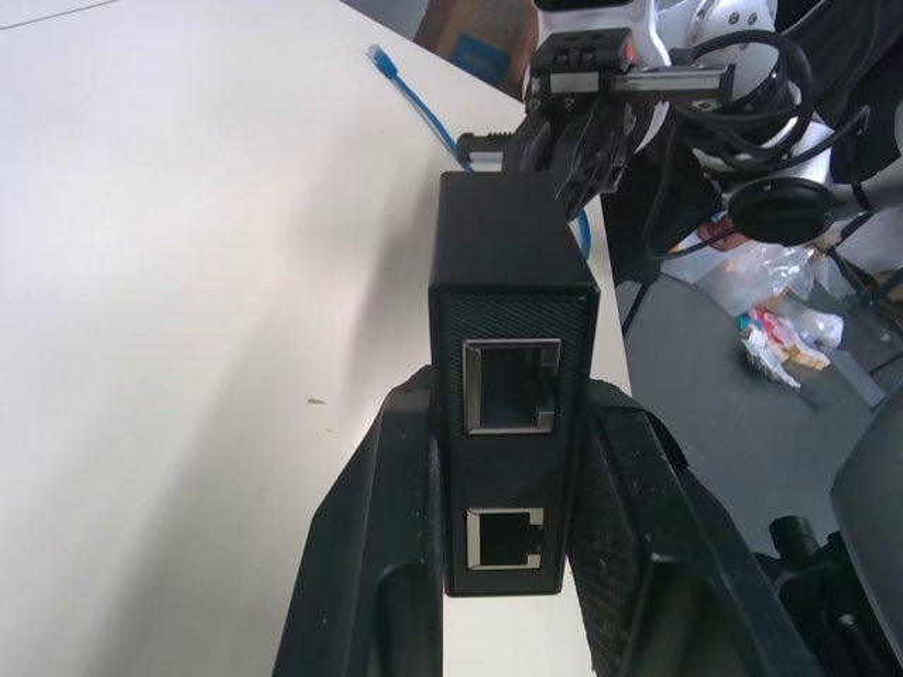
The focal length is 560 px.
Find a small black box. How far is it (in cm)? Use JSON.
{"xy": [512, 285], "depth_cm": 7.0}
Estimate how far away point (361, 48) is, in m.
0.522
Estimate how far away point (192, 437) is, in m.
0.187
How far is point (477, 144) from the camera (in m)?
0.264
